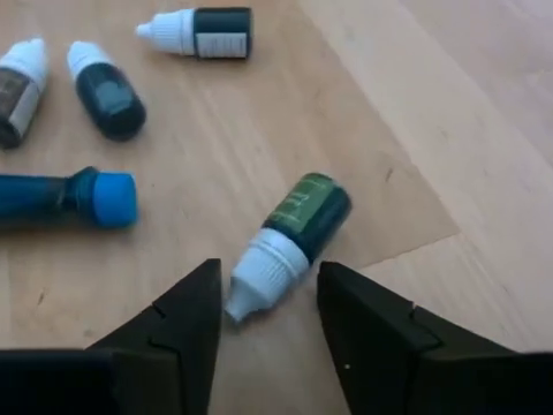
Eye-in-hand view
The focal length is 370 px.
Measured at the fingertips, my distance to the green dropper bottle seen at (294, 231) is 1.5 cm.
